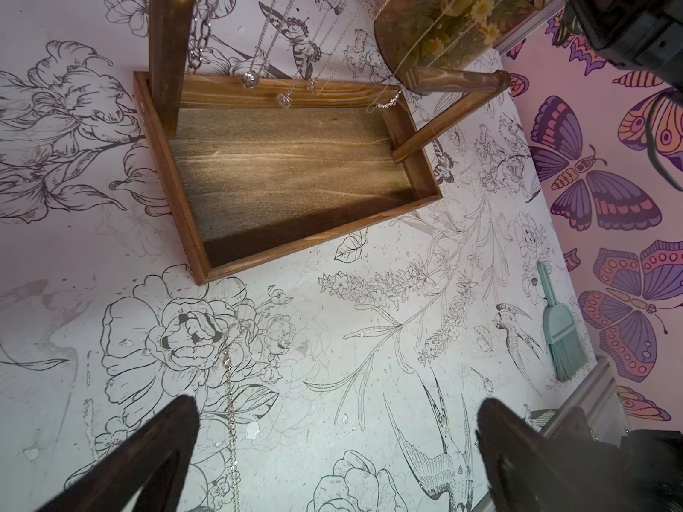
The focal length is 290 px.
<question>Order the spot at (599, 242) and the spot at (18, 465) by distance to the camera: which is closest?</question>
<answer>The spot at (18, 465).</answer>
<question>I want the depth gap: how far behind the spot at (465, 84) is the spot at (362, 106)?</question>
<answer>Approx. 13.9 cm.</answer>
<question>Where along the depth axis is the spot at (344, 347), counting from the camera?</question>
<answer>Approx. 29.2 cm.</answer>
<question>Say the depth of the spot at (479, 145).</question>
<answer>Approx. 54.0 cm.</answer>
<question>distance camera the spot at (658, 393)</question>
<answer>Approx. 58.6 cm.</answer>
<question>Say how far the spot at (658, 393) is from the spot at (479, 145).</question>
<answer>Approx. 59.1 cm.</answer>
